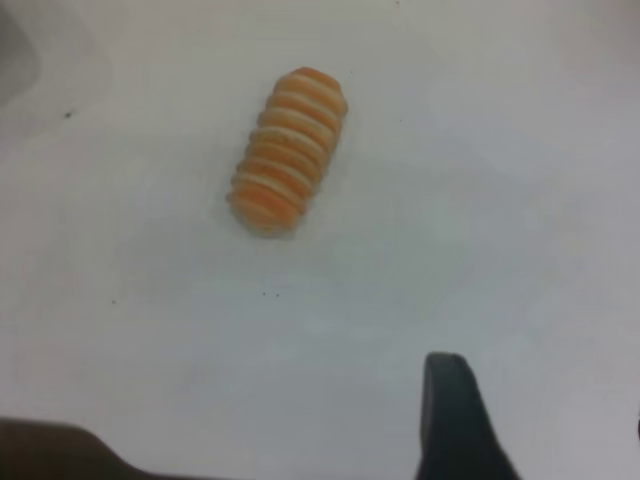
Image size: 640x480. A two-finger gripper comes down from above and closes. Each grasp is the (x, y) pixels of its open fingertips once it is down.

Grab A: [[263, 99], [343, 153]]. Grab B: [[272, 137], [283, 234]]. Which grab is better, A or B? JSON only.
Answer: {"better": "A", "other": "finger_hits_object"}

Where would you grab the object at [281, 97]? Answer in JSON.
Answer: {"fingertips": [[240, 138], [340, 170]]}

